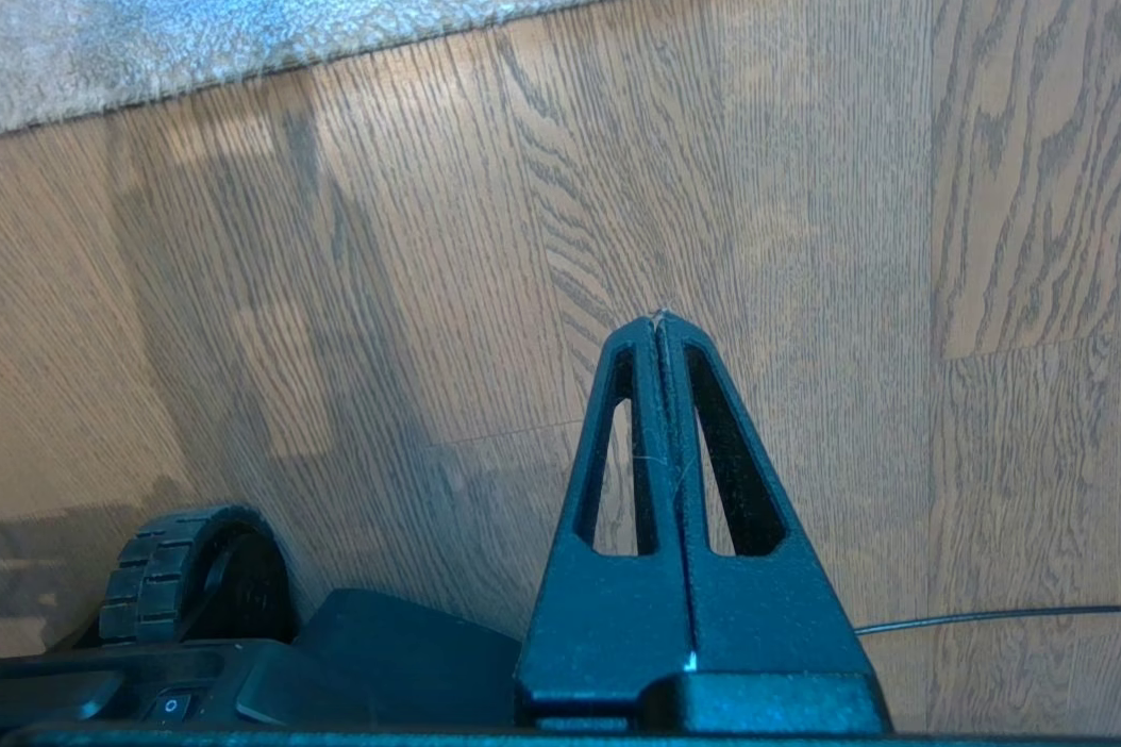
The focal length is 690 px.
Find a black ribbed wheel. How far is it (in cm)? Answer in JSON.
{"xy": [199, 562], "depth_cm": 46.5}
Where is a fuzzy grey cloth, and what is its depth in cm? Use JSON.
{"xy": [43, 51], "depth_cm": 39.9}
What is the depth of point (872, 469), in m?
0.52
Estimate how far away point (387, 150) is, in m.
0.43
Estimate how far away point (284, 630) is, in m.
0.55
